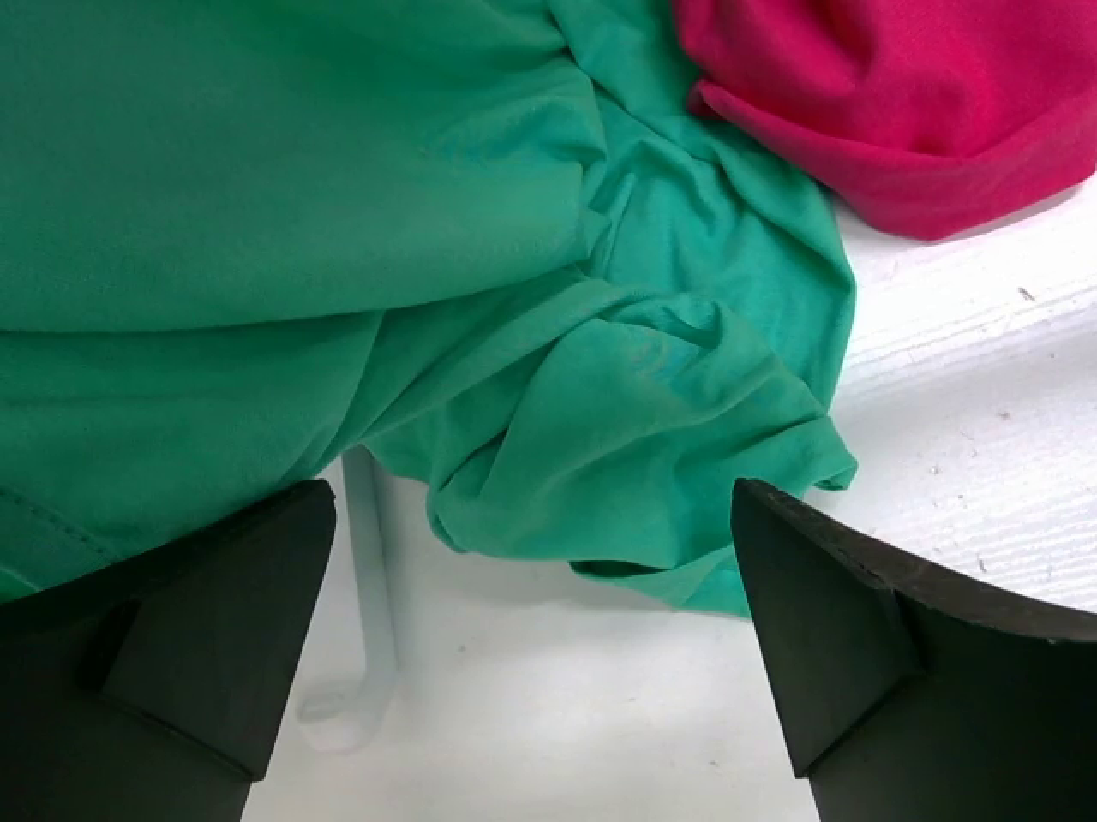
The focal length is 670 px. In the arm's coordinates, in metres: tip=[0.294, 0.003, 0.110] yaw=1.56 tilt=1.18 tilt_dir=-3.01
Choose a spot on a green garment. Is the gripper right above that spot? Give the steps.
Green garment: at (443, 235)
Spot straight below the gripper: (595, 519)
Gap right in the image ≈ -0.019 m
Gap up in the image ≈ 0.064 m
Image right, in the arm's axes = (cos(yaw), sin(yaw)) = (cos(1.56), sin(1.56)) = (0.011, 1.000)
Image up, in the arm's axes = (-sin(yaw), cos(yaw)) = (-1.000, 0.011)
Move = gap right · image right + gap up · image up = -0.019 · (0.011, 1.000) + 0.064 · (-1.000, 0.011) = (-0.064, -0.018) m
Target = tip + move = (0.294, 0.003) + (-0.064, -0.018) = (0.230, -0.015) m
Length of the move = √((-0.064)² + (-0.018)²) = 0.066 m
Lined up (within 0.02 m)? 0.066 ≥ 0.02, so no
